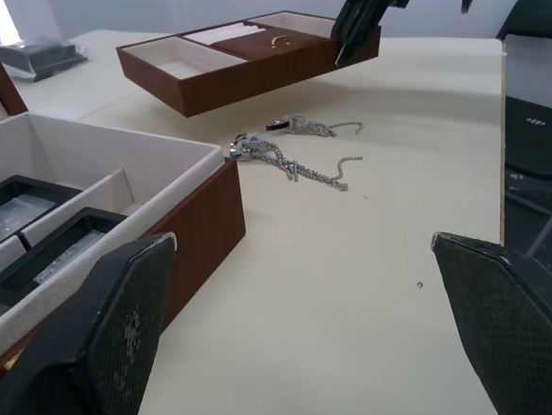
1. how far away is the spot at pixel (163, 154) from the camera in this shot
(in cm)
approx. 20.0 cm
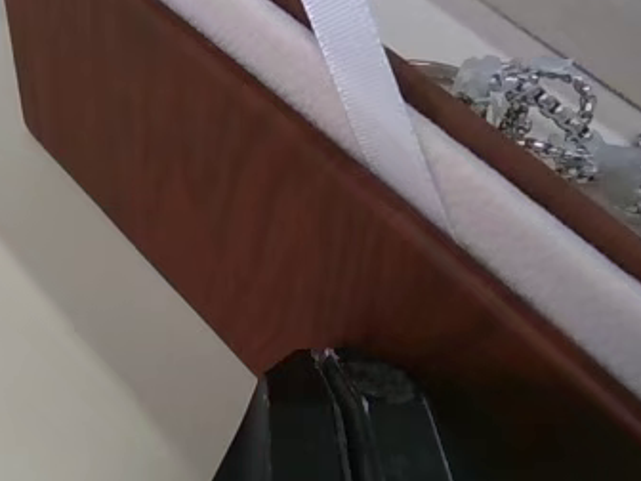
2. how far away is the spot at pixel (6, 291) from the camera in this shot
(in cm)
approx. 12.3 cm
